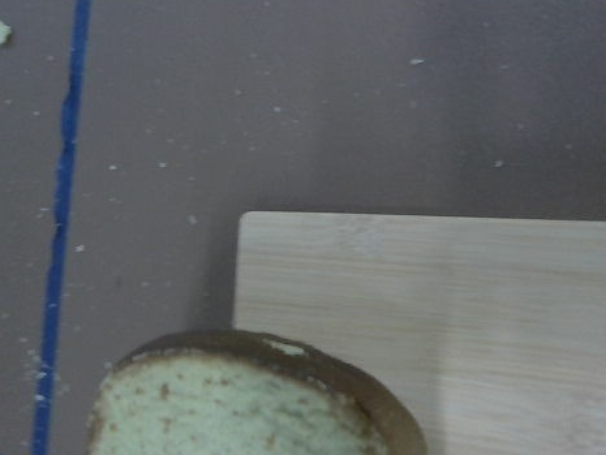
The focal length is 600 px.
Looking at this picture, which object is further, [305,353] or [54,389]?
[54,389]

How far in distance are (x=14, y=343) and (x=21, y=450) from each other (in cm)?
5.2

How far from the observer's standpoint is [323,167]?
0.821ft

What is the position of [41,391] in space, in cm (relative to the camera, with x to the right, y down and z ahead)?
(-12.8, 8.1, 30.0)

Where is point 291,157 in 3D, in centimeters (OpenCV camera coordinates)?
(-0.5, -3.0, 25.6)

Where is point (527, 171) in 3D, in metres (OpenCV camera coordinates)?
(0.082, -0.021, 0.219)

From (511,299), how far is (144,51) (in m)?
0.202

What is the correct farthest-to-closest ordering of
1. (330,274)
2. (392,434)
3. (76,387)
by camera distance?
1. (76,387)
2. (330,274)
3. (392,434)

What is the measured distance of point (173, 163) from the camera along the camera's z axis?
27.9 centimetres

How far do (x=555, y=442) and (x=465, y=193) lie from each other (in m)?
0.091

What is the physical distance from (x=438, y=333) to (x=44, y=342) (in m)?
0.198

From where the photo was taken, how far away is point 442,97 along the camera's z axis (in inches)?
9.17

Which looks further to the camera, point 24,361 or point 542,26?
point 24,361

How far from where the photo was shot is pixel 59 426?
0.295 meters

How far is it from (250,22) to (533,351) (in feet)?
0.589

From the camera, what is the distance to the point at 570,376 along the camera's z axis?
0.638 feet

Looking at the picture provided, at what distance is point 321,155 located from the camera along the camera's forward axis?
25.1 cm

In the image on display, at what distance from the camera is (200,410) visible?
0.155 metres

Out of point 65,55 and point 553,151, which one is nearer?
point 553,151

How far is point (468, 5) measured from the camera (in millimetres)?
231

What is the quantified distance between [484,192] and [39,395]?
23.2 cm

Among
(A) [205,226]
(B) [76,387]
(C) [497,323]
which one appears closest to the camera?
(C) [497,323]

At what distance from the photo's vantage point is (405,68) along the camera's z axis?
0.785ft
